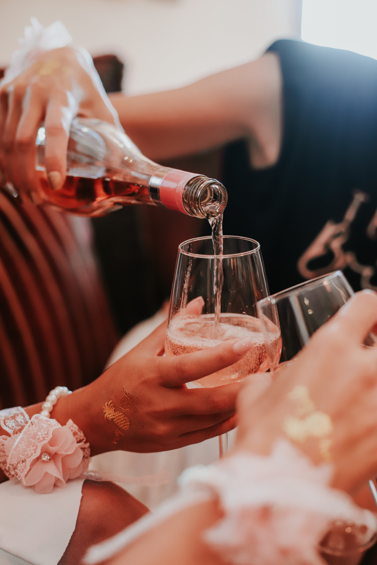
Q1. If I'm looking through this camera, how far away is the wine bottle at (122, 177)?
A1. About 52.7 cm.

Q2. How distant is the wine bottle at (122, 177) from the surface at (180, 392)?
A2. Estimated: 22.6 cm.

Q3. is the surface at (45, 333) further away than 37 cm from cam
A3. Yep.

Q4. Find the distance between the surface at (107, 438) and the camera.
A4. Maybe 43.5 cm.

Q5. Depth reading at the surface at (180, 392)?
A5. It's about 39.3 cm away.

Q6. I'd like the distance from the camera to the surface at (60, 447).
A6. The camera is 43.5 cm from the surface at (60, 447).

